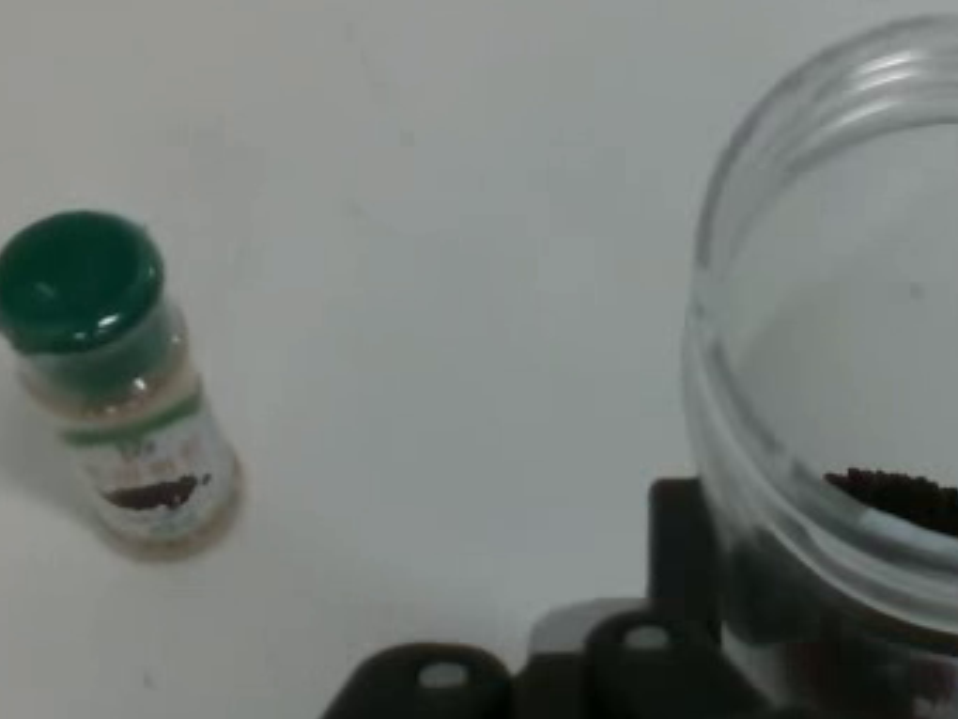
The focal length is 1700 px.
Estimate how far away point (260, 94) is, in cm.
52.6
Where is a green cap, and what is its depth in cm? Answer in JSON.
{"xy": [74, 289], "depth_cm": 36.9}
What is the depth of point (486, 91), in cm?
52.6
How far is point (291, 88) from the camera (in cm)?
52.7
